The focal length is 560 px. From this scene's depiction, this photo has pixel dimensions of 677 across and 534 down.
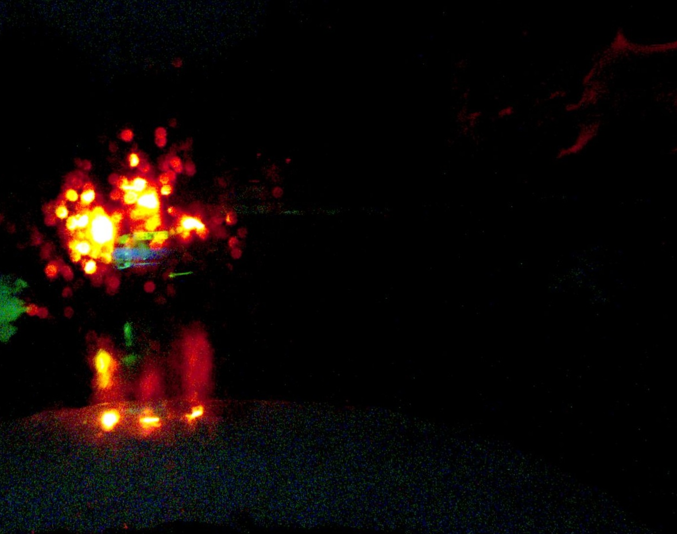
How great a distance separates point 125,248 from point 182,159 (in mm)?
1485

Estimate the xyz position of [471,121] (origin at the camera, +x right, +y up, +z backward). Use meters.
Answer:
(9.09, 10.60, -43.17)

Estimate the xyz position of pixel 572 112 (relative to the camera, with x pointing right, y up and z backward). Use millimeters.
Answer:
(15183, 10637, -41936)

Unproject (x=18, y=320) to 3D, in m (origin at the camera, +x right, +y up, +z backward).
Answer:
(-3.61, -0.65, -5.77)

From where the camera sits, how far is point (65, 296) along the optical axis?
7.11 meters

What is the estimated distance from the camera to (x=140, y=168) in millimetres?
7466

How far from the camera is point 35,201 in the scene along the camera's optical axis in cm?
4051

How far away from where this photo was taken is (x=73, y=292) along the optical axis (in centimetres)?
750

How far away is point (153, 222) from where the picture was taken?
7.46 m

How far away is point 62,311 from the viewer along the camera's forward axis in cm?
659

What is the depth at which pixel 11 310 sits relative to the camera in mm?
5884

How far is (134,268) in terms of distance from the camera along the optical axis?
7403mm

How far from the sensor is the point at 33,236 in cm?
1594
